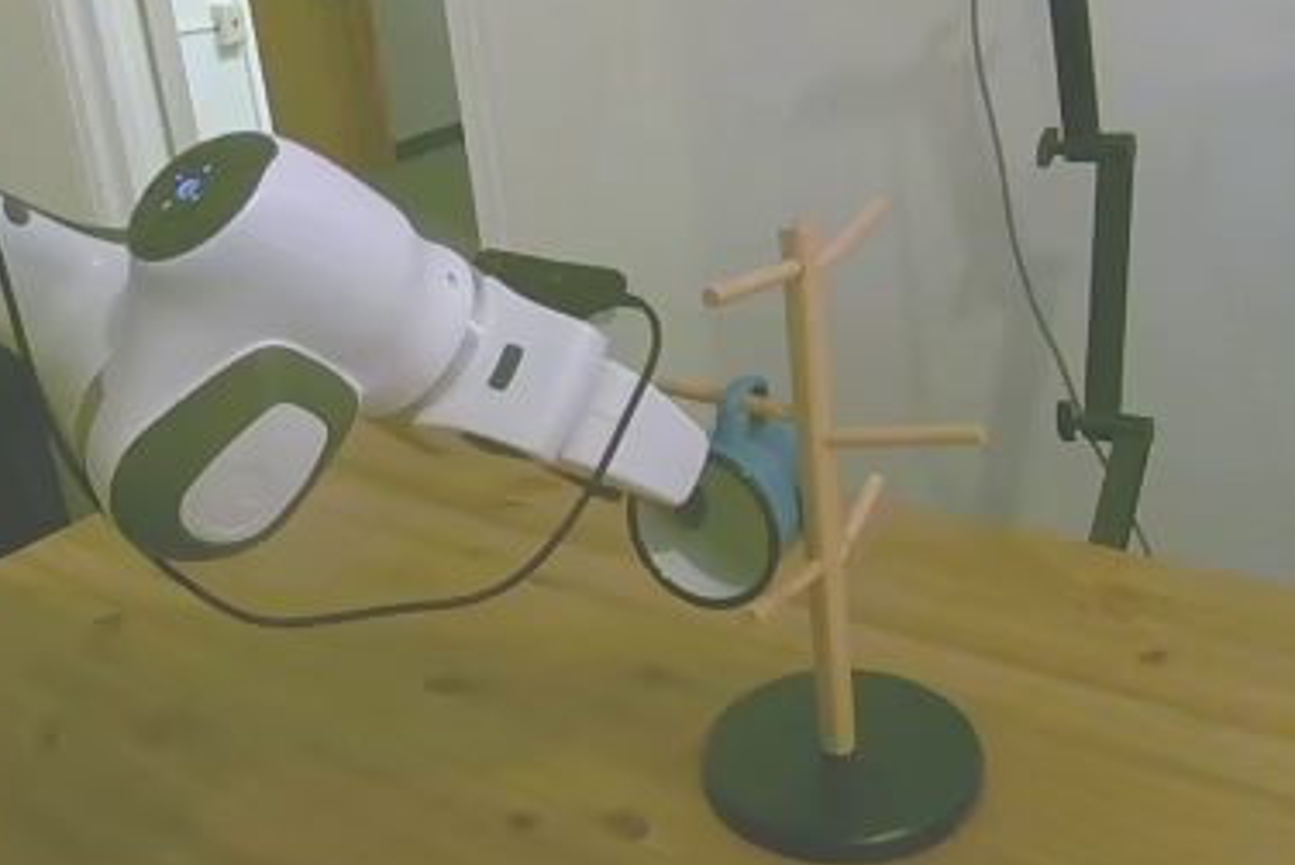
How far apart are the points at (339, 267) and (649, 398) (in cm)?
15.5
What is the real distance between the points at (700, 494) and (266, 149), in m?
0.32
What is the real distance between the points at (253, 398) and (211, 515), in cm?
5.5
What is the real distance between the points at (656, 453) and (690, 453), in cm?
2.2
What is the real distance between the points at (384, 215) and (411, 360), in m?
0.07
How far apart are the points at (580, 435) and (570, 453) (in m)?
0.009
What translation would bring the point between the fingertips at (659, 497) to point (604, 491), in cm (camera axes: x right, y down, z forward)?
-3.1, -0.2, 1.1
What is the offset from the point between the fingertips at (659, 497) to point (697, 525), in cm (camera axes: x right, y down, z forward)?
1.8, 0.9, -3.3
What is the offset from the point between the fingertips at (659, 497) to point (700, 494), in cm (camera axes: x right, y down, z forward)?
2.0, -0.9, -3.6
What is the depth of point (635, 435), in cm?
60.5
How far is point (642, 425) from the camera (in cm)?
60.7
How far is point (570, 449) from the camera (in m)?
0.60
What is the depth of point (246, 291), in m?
0.54
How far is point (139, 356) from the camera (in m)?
0.55
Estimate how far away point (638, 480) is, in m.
0.61
